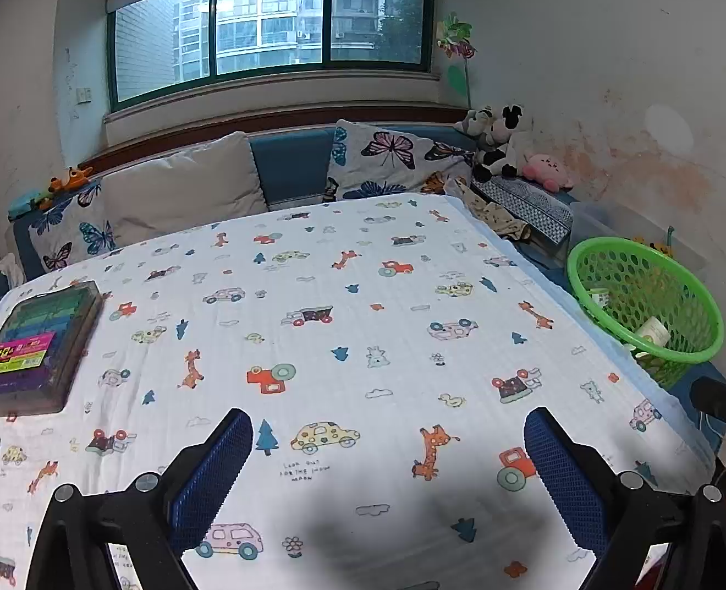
More than 10cm between the camera and the cartoon-print cloth near (332, 338)? Reply YES or NO.
YES
depth of point (209, 392)
(Unit: cm)
27.2cm
is point (132, 184) further away than 66cm from cam
Reply YES or NO.
YES
Relative to point (174, 137), how far back does point (184, 122) sit? (Unit: cm)
26.9cm
